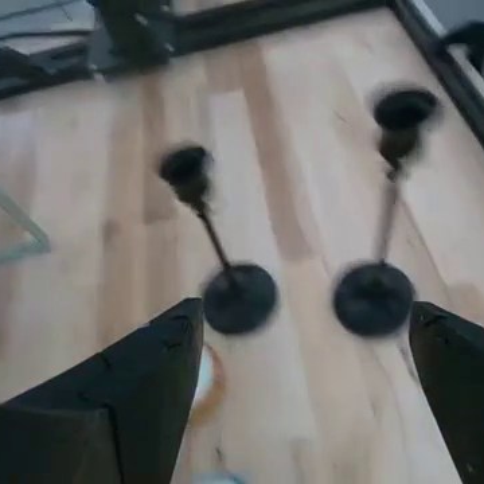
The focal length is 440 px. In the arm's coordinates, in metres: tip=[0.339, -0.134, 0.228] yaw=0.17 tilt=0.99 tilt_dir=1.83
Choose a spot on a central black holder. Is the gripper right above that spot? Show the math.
Central black holder: at (375, 295)
Spot straight below the gripper: (327, 470)
Error right in the image ≈ 0.048 m
Error up in the image ≈ 0.126 m
Image right, in the arm's axes = (cos(yaw), sin(yaw)) = (cos(0.17), sin(0.17)) = (0.986, 0.169)
Image up, in the arm's axes = (-sin(yaw), cos(yaw)) = (-0.169, 0.986)
Move = error right · image right + error up · image up = 0.048 · (0.986, 0.169) + 0.126 · (-0.169, 0.986) = (0.026, 0.132) m
New position = tip + move = (0.339, -0.134) + (0.026, 0.132) = (0.365, -0.002) m
Distance to move = √(0.026² + 0.132²) = 0.135 m
Lined up (within 0.02 m)? 0.135 ≥ 0.02, so no
